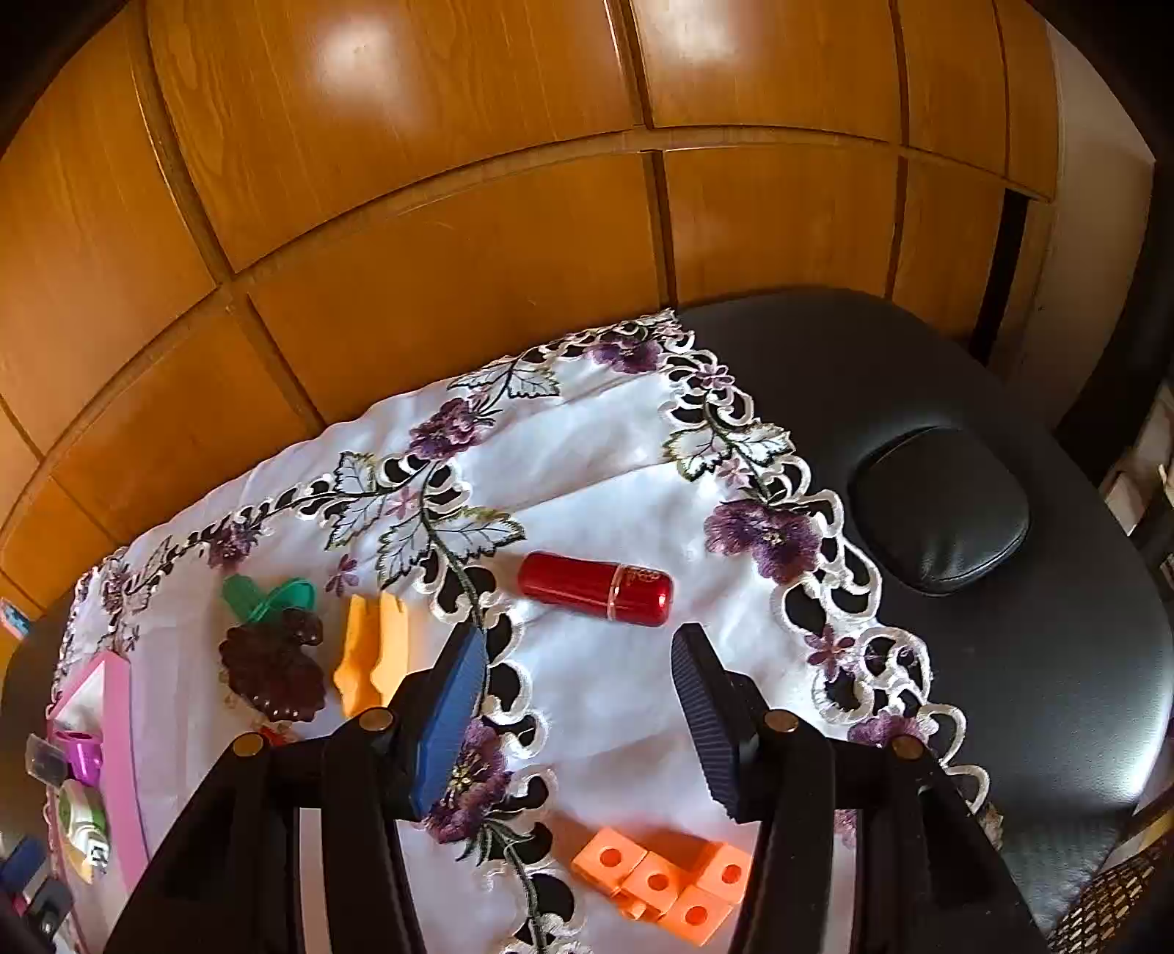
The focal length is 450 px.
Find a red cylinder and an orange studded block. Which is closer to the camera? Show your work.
Red cylinder: at (594, 587), depth: about 19.8 cm
Orange studded block: at (665, 881), depth: about 11.7 cm
Depths: 11.7 < 19.8
Closer: orange studded block
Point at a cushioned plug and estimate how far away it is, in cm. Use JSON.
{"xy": [942, 505], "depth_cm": 20.9}
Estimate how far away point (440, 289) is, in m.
0.351
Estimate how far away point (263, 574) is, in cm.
26.6
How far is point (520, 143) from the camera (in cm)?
27.6
